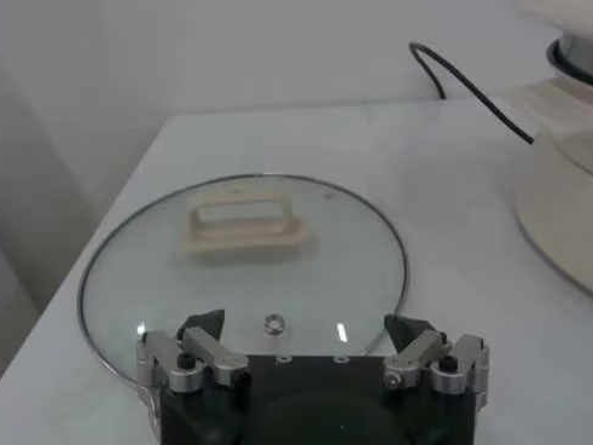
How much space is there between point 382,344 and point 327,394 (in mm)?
138

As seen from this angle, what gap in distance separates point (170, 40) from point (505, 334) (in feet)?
1.82

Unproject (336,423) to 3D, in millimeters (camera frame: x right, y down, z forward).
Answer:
(12, 64, 125)

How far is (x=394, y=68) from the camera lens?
61.7cm

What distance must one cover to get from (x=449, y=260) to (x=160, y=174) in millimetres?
339

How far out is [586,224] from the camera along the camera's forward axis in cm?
28.6

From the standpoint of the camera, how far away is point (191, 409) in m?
0.13

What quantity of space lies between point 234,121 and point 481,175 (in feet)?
1.16

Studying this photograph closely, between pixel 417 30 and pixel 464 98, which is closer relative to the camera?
pixel 417 30

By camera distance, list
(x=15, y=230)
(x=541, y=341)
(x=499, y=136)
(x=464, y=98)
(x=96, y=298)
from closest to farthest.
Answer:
1. (x=541, y=341)
2. (x=96, y=298)
3. (x=499, y=136)
4. (x=464, y=98)
5. (x=15, y=230)

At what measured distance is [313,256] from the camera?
0.34 meters

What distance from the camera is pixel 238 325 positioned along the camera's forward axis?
0.932 ft

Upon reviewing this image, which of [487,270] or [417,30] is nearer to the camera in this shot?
[487,270]

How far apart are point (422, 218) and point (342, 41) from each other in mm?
334

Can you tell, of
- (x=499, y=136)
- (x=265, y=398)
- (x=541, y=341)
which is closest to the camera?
(x=265, y=398)

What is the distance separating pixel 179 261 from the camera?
0.34 m

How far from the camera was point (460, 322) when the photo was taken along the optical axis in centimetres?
28.6

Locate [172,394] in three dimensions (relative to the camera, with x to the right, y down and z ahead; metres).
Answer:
(-0.045, 0.062, 0.142)

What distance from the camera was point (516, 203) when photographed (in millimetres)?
376

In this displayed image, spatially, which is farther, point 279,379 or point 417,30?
point 417,30

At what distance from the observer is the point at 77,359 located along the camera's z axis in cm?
26.9

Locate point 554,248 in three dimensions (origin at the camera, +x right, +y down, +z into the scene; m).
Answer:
(0.202, 0.020, 0.315)

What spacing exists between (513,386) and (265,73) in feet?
1.71
